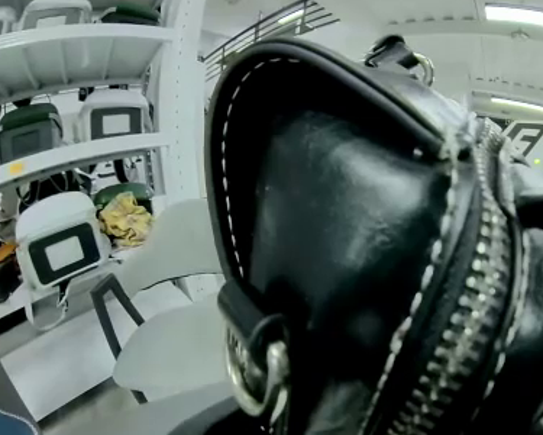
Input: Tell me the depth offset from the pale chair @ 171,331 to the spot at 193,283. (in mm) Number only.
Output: 509
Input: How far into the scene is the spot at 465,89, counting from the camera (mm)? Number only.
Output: 2989
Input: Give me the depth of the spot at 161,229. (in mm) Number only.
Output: 842
